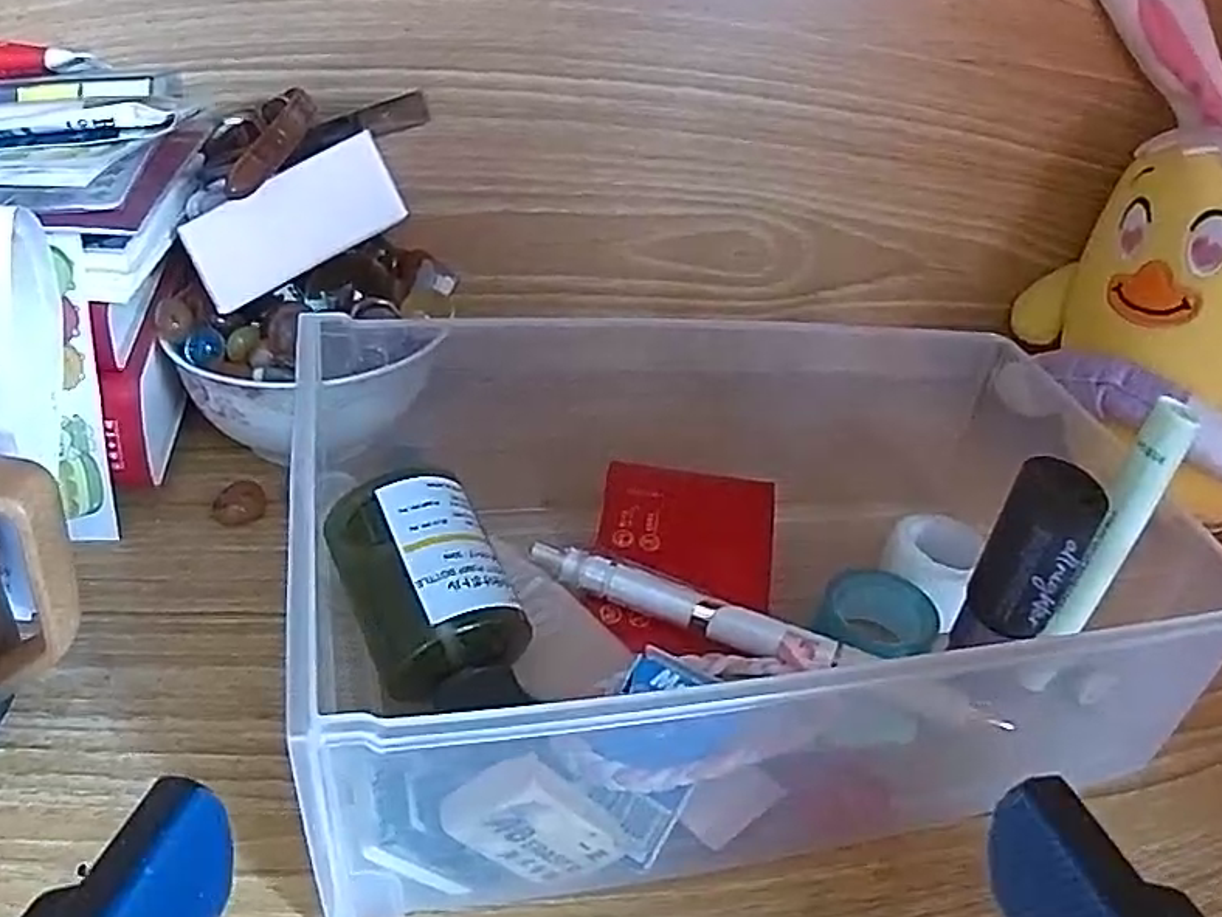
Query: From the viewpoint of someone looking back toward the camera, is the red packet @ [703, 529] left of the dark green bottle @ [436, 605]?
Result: Yes
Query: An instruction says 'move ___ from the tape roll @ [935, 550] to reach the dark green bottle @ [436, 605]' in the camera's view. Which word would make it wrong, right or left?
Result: Right
